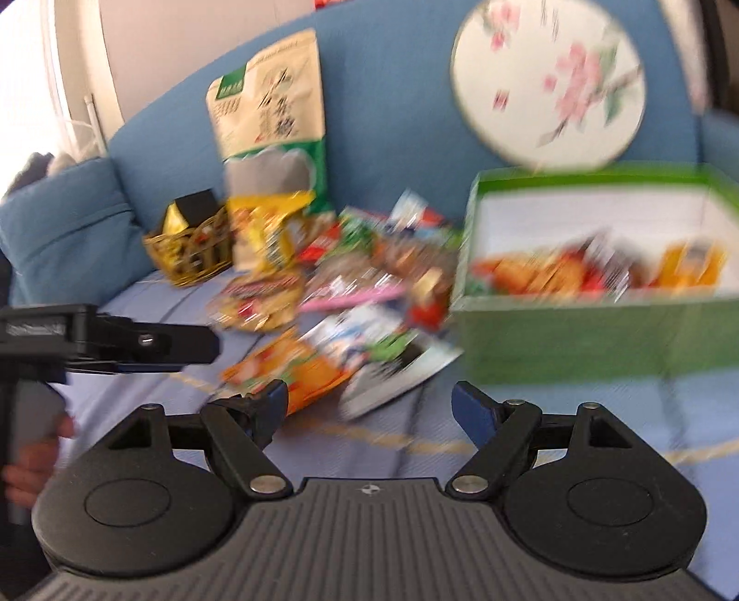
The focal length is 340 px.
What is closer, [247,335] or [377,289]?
[377,289]

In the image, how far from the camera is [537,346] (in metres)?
0.173

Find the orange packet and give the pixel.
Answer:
(287, 370)

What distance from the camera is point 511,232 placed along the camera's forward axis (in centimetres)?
34.0

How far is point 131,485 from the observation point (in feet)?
0.152

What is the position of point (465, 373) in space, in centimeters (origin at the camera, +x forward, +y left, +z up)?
(20.9, -5.8, -4.4)

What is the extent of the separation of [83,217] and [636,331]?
760mm

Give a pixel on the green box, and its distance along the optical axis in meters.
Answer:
(596, 324), 0.151 meters

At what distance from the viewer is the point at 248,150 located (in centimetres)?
36.3

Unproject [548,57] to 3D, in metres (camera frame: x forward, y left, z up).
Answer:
(0.237, -0.171, 0.240)

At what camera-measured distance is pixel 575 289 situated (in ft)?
0.555

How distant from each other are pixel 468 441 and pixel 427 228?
0.753 ft

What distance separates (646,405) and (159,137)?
0.745 meters

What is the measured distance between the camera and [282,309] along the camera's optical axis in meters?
0.297

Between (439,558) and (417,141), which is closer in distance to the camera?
(439,558)

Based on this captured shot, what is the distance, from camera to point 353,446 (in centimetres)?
18.6

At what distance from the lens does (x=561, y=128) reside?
271mm

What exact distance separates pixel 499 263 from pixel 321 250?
0.195 meters

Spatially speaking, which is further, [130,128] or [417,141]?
[130,128]
